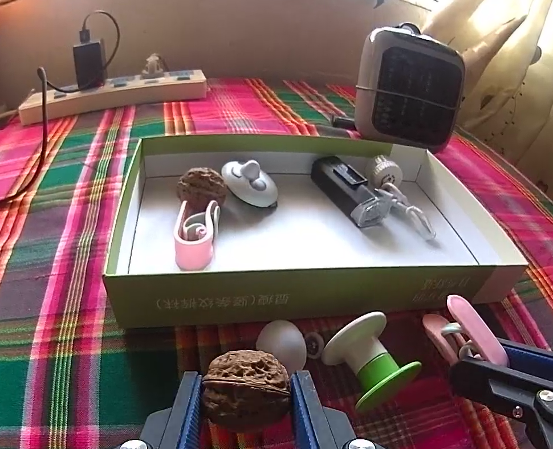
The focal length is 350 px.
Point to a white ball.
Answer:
(283, 344)

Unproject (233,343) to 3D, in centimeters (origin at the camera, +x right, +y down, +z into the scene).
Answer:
(-2.0, 5.5, 15.6)

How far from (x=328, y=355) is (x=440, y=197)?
0.649 ft

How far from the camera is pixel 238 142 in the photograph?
0.258m

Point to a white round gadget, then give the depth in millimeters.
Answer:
(249, 184), 229 millimeters

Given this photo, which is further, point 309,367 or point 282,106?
point 282,106

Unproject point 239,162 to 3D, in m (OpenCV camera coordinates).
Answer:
(-0.025, -0.044, 0.244)

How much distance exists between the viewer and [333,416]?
8.6cm

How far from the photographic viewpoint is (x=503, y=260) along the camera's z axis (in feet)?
0.668

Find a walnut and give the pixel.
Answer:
(245,390)

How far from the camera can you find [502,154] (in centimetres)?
68.4

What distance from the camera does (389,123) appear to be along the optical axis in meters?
0.353

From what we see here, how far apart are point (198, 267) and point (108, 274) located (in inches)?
2.51

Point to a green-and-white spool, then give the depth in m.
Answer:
(371, 361), 0.131 m

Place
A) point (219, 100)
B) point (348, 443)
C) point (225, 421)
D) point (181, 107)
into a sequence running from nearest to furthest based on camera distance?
1. point (348, 443)
2. point (225, 421)
3. point (181, 107)
4. point (219, 100)

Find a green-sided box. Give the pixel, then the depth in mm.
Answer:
(303, 293), 155 mm

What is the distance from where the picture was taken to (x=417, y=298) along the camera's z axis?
6.92 inches

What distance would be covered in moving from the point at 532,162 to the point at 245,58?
68.2 cm

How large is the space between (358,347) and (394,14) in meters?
0.653

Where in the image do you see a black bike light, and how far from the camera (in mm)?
[345, 190], 244 mm

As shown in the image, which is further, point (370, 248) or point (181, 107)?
point (181, 107)

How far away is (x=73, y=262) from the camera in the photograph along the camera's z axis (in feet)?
0.603

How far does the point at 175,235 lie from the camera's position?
181mm
